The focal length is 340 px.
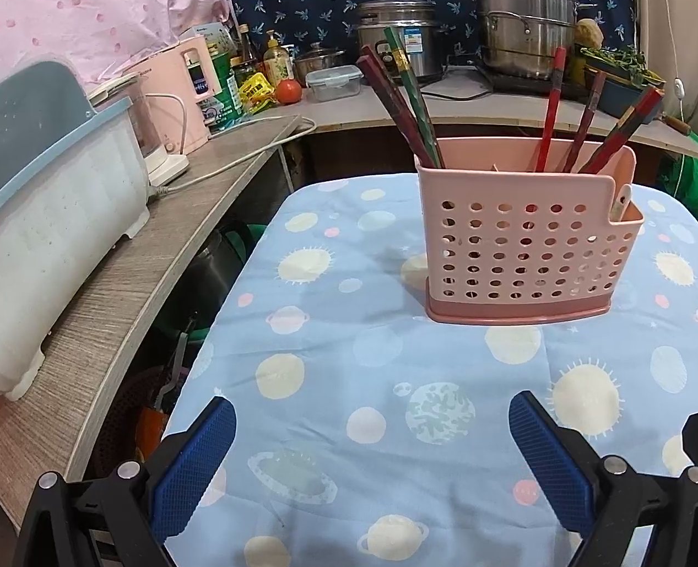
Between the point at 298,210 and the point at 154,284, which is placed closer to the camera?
the point at 154,284

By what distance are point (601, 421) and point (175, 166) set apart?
0.664m

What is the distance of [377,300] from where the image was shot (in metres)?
0.327

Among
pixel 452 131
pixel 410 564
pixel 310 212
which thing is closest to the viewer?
pixel 410 564

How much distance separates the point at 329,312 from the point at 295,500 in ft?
0.579

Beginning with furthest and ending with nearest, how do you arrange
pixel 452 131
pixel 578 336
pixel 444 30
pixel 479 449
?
pixel 444 30, pixel 452 131, pixel 578 336, pixel 479 449

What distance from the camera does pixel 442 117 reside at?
0.597 metres

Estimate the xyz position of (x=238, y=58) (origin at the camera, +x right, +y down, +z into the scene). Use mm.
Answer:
(-384, -760, 917)

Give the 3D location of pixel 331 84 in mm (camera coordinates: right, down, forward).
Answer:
(-50, -511, 764)

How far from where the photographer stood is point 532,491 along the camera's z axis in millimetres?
172

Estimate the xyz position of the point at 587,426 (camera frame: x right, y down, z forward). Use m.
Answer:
(0.177, 0.106, 0.190)

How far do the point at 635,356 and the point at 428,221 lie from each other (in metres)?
0.223

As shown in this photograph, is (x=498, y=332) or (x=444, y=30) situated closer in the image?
(x=498, y=332)

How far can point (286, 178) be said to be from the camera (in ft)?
2.408

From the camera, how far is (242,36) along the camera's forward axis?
864mm

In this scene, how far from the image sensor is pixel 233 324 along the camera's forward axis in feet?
1.118

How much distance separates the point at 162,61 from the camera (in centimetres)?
49.2

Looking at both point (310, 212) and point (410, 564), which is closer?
point (410, 564)

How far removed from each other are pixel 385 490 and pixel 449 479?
0.045 m

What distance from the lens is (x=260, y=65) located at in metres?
0.919

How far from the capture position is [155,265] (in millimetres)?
338

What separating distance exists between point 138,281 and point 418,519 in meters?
0.350

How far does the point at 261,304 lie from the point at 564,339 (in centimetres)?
30.1
